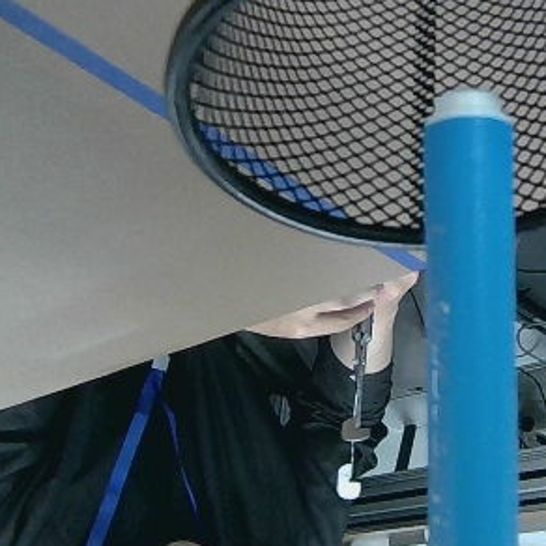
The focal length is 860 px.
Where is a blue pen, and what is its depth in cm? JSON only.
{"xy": [474, 401], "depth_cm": 12.7}
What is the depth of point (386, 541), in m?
1.173
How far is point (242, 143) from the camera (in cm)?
17.8
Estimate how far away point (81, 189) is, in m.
0.364
